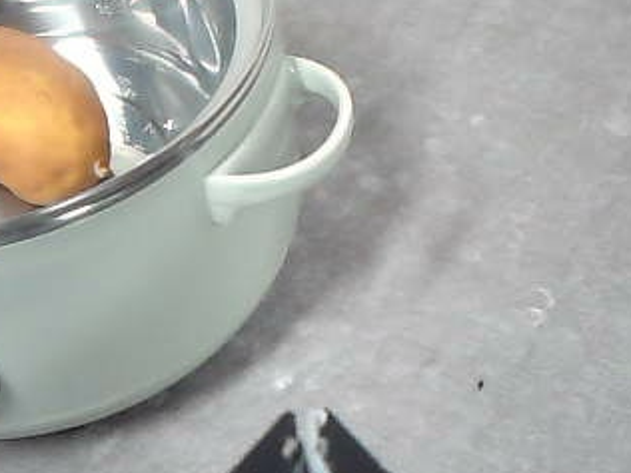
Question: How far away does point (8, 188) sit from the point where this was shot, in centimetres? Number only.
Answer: 39

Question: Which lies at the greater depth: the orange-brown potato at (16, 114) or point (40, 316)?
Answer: orange-brown potato at (16, 114)

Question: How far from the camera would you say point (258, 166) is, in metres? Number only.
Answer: 0.33

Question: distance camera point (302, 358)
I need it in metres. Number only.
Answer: 0.40

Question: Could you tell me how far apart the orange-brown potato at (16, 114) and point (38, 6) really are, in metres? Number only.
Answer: 0.09

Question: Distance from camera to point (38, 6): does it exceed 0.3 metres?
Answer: yes

